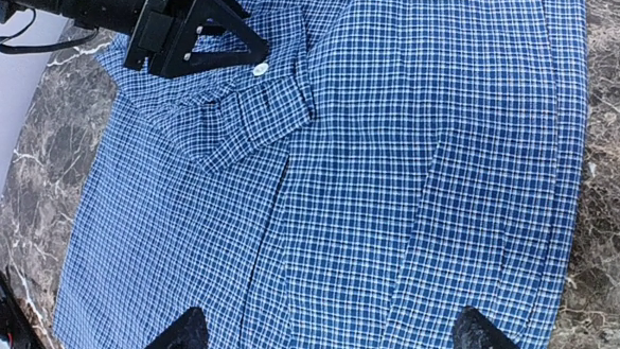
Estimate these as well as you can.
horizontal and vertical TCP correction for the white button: Left 0.052 meters, up 0.024 meters.
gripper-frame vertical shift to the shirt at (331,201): Down 0.044 meters.
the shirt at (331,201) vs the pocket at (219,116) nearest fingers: The shirt.
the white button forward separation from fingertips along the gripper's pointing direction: 0.203 meters.
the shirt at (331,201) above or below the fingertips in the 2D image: Above.
